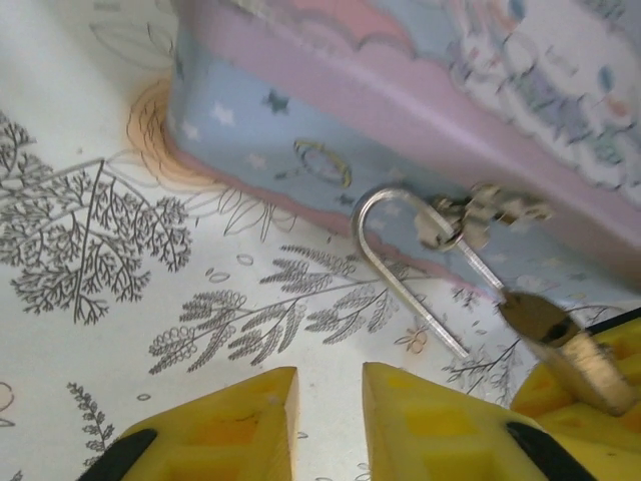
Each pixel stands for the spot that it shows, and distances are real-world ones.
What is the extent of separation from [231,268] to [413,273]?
0.236 ft

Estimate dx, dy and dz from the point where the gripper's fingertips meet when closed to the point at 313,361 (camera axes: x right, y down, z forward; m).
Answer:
(-0.005, 0.006, 0.037)

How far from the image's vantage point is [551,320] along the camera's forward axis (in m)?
0.107

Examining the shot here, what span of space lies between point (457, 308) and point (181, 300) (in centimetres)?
10.8

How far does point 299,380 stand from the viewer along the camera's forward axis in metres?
0.128

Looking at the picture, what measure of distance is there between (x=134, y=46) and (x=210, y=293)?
0.282ft

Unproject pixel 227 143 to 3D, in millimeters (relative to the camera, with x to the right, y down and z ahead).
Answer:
(-26, -27, 107)

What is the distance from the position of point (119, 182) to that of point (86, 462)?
7.7 centimetres

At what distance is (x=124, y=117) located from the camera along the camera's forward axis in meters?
0.122

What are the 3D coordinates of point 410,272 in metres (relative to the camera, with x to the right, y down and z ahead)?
(0.034, 0.012, 0.156)

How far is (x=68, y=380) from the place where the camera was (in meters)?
0.102

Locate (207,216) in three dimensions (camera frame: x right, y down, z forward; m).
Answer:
(-0.038, -0.008, 0.127)

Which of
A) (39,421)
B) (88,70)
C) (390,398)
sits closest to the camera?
(390,398)

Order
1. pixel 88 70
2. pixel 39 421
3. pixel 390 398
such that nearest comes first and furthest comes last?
1. pixel 390 398
2. pixel 39 421
3. pixel 88 70

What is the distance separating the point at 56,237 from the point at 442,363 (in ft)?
0.453

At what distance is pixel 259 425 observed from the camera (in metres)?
0.065

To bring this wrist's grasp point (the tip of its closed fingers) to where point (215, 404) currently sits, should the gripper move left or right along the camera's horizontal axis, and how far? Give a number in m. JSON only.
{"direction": "left", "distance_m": 0.022}

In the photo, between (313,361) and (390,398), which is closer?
(390,398)

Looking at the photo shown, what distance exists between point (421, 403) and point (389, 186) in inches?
2.33

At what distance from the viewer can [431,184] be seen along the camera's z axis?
10.4cm

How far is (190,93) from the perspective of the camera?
0.093 m

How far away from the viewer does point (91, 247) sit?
111 millimetres

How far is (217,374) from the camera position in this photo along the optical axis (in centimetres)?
11.7

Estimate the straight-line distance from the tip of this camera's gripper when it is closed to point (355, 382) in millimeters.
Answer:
45

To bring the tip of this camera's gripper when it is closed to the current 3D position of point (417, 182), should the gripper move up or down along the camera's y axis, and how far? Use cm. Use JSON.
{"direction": "up", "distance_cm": 5.0}

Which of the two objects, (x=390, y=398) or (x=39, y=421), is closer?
(x=390, y=398)

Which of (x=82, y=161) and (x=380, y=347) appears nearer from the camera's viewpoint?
(x=82, y=161)
